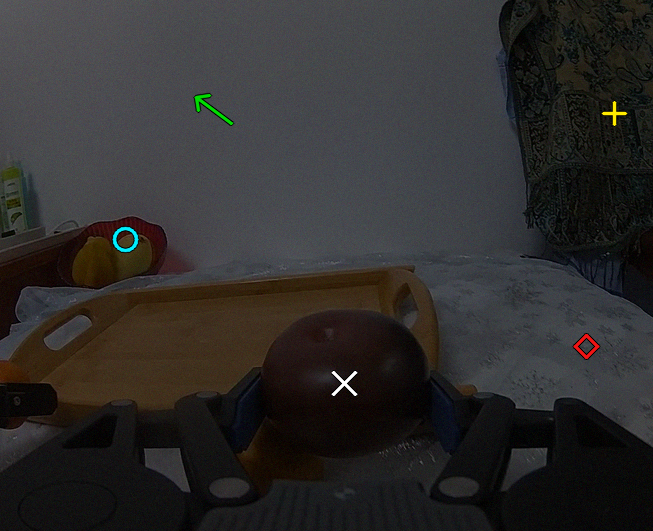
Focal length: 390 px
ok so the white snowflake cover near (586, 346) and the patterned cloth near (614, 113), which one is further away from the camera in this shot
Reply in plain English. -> That would be the patterned cloth.
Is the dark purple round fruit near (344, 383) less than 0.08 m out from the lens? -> No.
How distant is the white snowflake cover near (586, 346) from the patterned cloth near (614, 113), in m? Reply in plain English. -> Looks like 0.567 m.
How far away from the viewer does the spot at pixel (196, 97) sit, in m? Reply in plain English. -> The spot at pixel (196, 97) sits about 0.718 m away.
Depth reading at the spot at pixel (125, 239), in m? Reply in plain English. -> Approximately 0.609 m.
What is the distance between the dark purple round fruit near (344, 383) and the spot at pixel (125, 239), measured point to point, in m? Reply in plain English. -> approx 0.614 m
